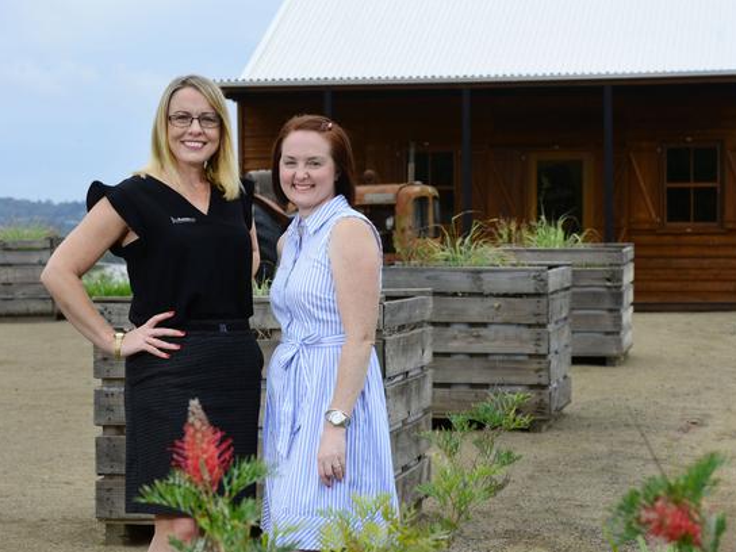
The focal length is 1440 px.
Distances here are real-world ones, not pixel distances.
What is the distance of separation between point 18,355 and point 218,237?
1087 centimetres

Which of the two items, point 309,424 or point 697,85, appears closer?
point 309,424

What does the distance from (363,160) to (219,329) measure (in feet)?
59.0

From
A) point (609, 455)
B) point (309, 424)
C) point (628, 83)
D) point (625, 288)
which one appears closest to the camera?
point (309, 424)

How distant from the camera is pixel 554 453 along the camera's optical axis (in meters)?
7.85

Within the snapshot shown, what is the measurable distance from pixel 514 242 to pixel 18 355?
4.91 metres

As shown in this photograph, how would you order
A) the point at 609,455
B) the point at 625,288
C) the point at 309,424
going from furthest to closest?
the point at 625,288 → the point at 609,455 → the point at 309,424

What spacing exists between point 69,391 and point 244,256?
7.72 metres

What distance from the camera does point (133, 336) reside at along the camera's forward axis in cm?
355

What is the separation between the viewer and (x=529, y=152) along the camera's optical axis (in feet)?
68.4

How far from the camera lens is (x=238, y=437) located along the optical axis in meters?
3.56

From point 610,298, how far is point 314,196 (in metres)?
8.64

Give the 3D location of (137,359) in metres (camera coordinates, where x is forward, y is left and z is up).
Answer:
(3.60, 0.58, -0.21)

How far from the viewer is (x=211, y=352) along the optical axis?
11.7ft

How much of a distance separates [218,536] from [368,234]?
5.57 ft

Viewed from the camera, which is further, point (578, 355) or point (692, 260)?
point (692, 260)

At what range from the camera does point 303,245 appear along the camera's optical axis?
3.51 meters

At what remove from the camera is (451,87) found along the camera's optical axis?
63.9 feet

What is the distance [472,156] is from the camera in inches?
829

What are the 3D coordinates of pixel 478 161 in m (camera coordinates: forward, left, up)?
(21.03, -1.61, 1.67)

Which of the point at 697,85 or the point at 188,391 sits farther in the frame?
the point at 697,85

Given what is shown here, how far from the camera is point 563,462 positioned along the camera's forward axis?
759cm

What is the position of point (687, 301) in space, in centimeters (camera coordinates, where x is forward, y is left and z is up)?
(2000, -442, -35)
